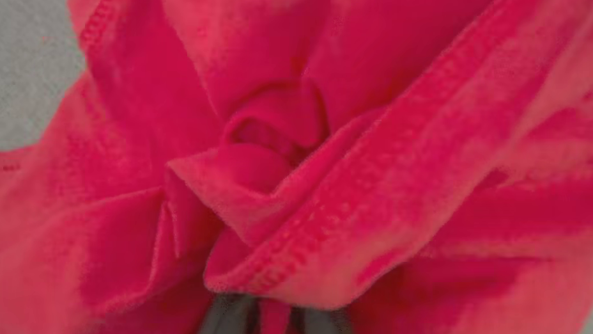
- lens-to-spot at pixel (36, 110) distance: 12.9 cm.
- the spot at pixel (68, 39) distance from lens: 13.5 cm.
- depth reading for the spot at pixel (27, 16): 13.5 cm.
